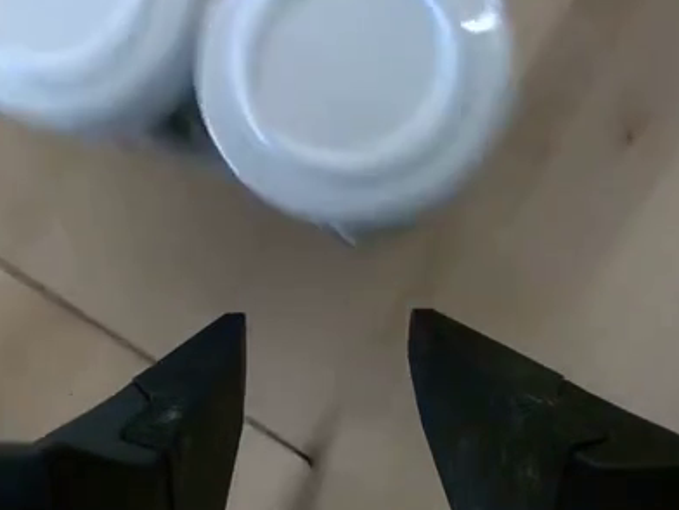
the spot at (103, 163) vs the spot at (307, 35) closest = the spot at (307, 35)
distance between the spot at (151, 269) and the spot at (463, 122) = 0.186 metres
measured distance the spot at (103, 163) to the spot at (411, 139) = 0.195 metres
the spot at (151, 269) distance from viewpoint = 0.234 metres
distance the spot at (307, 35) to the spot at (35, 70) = 0.042 metres
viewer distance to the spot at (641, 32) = 0.217 metres
